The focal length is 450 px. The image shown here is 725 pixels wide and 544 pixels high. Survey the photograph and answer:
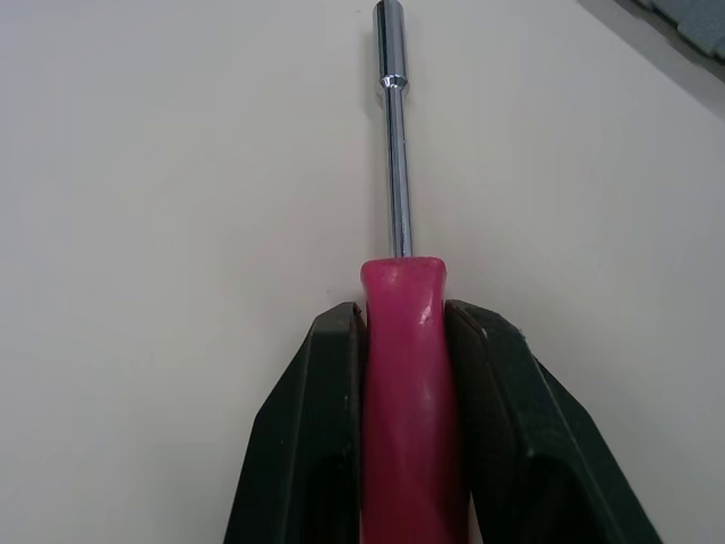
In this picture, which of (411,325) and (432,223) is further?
(432,223)

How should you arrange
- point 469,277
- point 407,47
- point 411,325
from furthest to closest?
point 407,47 > point 469,277 > point 411,325

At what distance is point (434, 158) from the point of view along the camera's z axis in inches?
4.63

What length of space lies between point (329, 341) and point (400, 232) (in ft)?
0.130

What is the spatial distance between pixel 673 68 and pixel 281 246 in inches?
5.11

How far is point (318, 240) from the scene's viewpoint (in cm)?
10.8

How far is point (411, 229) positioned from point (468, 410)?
0.157ft

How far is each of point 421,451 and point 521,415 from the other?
0.069 feet

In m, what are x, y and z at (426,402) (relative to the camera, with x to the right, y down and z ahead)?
(0.011, 0.023, 0.078)

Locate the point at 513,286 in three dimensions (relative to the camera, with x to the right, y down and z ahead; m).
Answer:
(0.035, 0.003, 0.105)

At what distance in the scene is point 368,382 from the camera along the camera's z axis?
0.272 feet

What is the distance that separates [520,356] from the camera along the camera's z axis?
6.9 cm

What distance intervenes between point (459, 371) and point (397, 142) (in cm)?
6.1

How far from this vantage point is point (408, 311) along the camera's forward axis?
0.087m

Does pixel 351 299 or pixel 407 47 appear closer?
pixel 351 299

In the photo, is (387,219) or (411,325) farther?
(387,219)

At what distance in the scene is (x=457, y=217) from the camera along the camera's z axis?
0.365 feet

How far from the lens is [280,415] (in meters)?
0.064

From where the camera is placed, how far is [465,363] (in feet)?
0.259

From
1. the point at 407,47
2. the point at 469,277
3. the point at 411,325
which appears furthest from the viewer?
the point at 407,47

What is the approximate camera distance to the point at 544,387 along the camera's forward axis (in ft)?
0.212

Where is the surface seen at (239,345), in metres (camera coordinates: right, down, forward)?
(-0.027, 0.016, 0.098)
